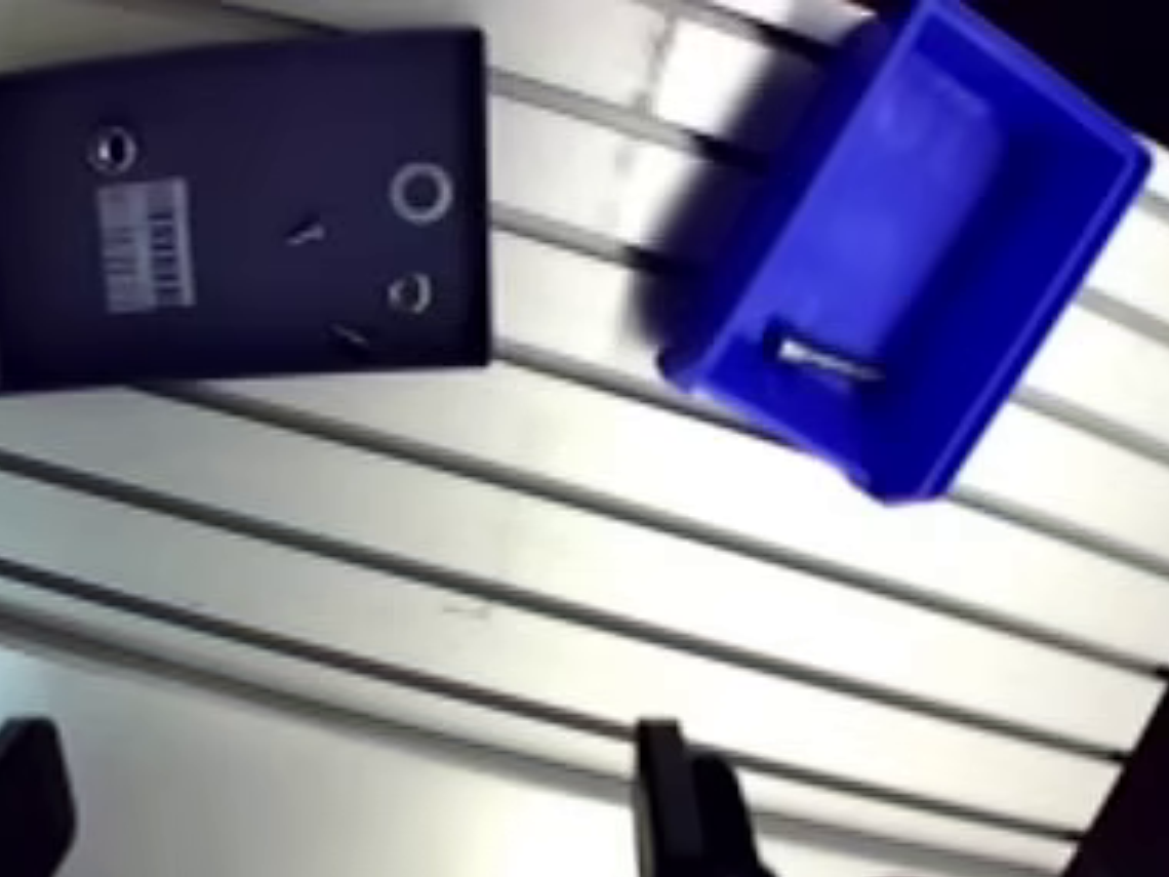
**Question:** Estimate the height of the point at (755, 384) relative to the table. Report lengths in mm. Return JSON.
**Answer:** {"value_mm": 24}

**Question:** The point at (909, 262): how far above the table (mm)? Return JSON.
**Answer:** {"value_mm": 0}

